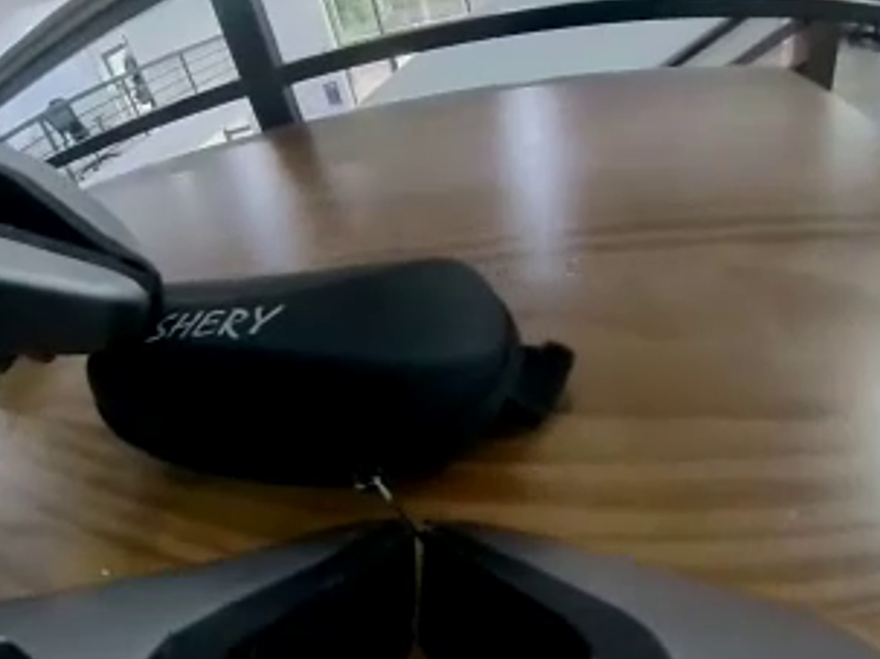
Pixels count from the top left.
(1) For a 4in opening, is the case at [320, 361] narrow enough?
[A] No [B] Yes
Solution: B
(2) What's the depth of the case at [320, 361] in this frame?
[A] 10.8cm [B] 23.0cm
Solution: A
